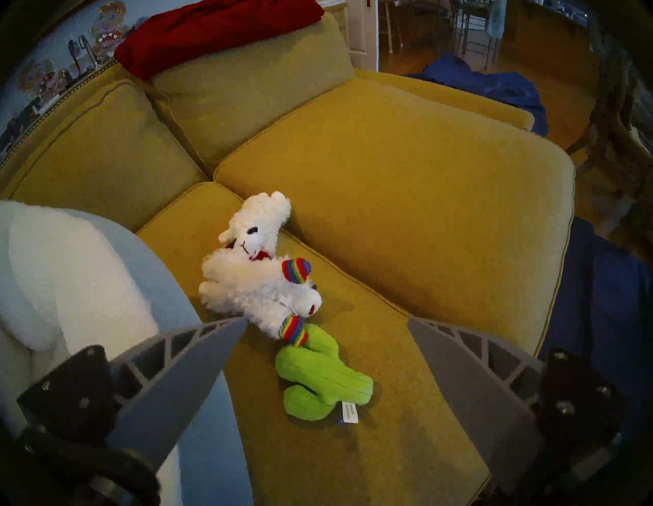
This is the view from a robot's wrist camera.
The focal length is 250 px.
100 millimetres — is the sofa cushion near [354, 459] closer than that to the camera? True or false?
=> False.
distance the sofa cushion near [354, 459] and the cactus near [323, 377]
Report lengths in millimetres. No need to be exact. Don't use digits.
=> Ninety-one millimetres.
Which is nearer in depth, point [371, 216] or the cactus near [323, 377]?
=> The cactus near [323, 377].
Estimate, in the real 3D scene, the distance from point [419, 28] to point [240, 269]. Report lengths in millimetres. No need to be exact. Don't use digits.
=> Three thousand eight hundred nineteen millimetres.
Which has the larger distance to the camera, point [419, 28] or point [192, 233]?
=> Point [419, 28].
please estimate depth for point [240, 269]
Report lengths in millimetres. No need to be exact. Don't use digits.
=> Two hundred eighty-seven millimetres.
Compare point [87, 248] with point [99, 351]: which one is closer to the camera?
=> Point [99, 351].
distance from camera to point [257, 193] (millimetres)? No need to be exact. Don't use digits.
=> Four hundred sixty-seven millimetres.
